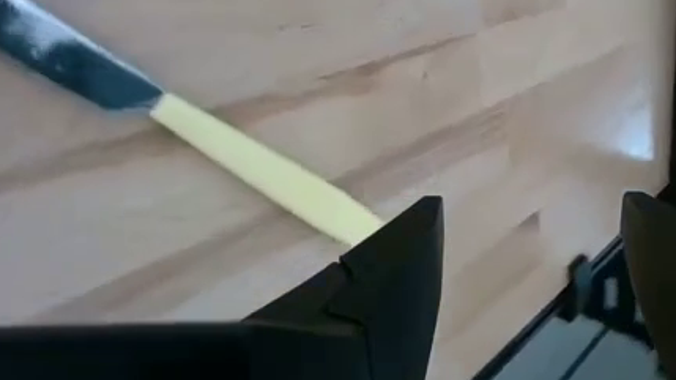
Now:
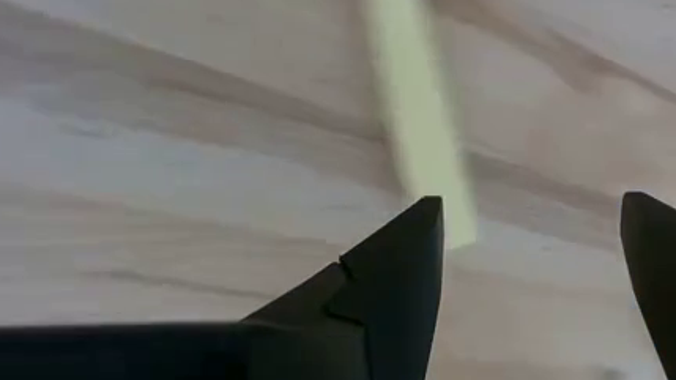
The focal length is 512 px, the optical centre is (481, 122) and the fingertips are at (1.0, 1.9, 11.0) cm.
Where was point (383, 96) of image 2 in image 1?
[263, 190]
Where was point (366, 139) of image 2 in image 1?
[275, 220]
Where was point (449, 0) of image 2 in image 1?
[247, 113]
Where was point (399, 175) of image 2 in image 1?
[310, 224]
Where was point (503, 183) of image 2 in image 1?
[372, 178]
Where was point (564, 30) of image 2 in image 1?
[331, 69]
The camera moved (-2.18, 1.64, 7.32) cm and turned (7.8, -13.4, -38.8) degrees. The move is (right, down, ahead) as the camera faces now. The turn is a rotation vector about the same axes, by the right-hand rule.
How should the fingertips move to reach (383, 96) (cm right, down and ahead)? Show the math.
In image 1: (263, 190)
Lens distortion: small
Corrected for the turn = (263, 190) rotated by (-7.8, 13.4, 38.8) degrees = (368, 144)
Shift in y = 144 - 96 = 48 px
Pixels from centre = 144 - 122 = 22 px
Depth = (focal length × move down - pixels from centre × move ahead) / shift = (512 × 1.64 - 22 × 7.32) / 48 = (839.68 - 161.04) / 48 = 678.64 / 48 = 14.1 cm
Right of the camera = (x - centre x) × depth / focal length = (383 - 481) × 14.1 / 512 = -2.7 cm
Down from the camera = (y - centre y) × depth / focal length = (96 - 122) × 14.1 / 512 = -0.7 cm
From the fingertips = (right, down, depth) - fingertips = (-2.7, -0.7, 14.1) - (1.0, 1.9, 11.0) = (-3.7, -2.6, 3.1) cm
If I closed now, would that point be between the fingertips? no
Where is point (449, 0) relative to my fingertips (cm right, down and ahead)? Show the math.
In image 1: (247, 113)
Lens distortion: small
Corrected for the turn = (247, 113) rotated by (-7.8, 13.4, 38.8) degrees = (403, 80)
Shift in y = 80 - 0 = 80 px
Pixels from centre = 80 - 122 = -42 px
Depth = (focal length × move down - pixels from centre × move ahead) / shift = (512 × 1.64 - (-42) × 7.32) / 80 = (839.68 - (-307.44)) / 80 = 1147.12 / 80 = 14.3 cm
Right of the camera = (x - centre x) × depth / focal length = (449 - 481) × 14.3 / 512 = -0.9 cm
Down from the camera = (y - centre y) × depth / focal length = (0 - 122) × 14.3 / 512 = -3.4 cm
From the fingertips = (right, down, depth) - fingertips = (-0.9, -3.4, 14.3) - (1.0, 1.9, 11.0) = (-1.9, -5.3, 3.3) cm
If I closed now, would that point be between the fingertips? no
